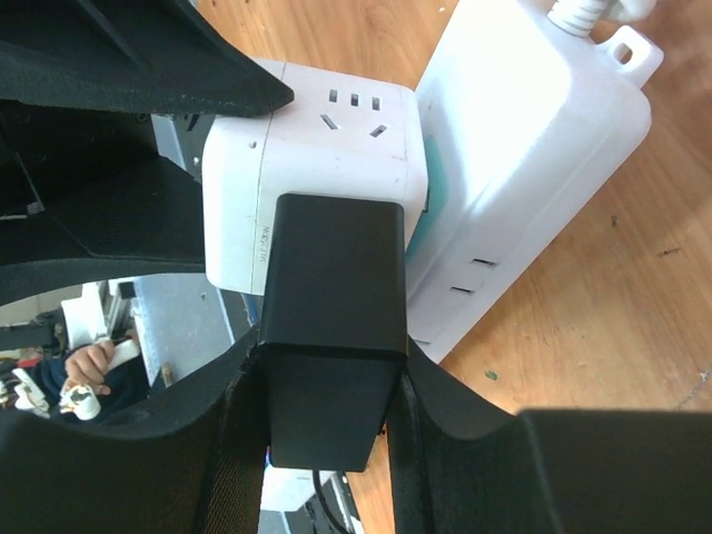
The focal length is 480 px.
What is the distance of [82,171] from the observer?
176 mm

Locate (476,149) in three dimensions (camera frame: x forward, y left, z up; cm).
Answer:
(12.3, -3.1, 3.0)

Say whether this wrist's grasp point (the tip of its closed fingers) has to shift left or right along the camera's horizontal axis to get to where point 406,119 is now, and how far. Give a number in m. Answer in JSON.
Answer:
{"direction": "right", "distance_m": 0.021}

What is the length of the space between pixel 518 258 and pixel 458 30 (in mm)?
68

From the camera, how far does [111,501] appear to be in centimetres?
4.9

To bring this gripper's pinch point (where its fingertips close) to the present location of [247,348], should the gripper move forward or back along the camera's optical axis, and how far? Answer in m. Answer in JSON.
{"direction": "back", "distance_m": 0.037}

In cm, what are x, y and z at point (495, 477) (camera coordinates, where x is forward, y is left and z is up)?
(4.2, -1.2, -1.9)

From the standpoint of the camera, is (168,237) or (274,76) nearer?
(274,76)

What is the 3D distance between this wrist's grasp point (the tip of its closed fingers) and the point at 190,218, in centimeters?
6.9

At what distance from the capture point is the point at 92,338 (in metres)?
0.995

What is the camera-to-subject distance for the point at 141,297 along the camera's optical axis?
754 mm

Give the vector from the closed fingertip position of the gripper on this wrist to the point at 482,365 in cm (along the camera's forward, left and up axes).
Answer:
(6.0, -6.2, -2.4)

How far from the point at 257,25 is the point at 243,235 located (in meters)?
0.263

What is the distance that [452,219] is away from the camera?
12.8 cm

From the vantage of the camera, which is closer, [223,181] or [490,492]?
[490,492]

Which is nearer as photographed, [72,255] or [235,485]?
[235,485]

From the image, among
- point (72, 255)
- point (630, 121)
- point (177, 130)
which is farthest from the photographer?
point (177, 130)

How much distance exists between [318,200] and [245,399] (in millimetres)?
50

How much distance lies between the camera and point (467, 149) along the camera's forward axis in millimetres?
126

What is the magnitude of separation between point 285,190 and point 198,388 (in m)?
0.053

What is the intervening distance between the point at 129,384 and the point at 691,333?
1187 mm

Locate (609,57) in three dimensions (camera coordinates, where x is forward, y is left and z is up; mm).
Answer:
(113, -60, 50)

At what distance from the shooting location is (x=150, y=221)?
0.171 metres

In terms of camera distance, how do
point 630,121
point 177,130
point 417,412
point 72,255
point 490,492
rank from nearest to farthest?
point 490,492 → point 417,412 → point 630,121 → point 72,255 → point 177,130

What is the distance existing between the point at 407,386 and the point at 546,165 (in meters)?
0.062

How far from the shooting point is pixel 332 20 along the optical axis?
0.262m

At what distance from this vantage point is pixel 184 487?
61 mm
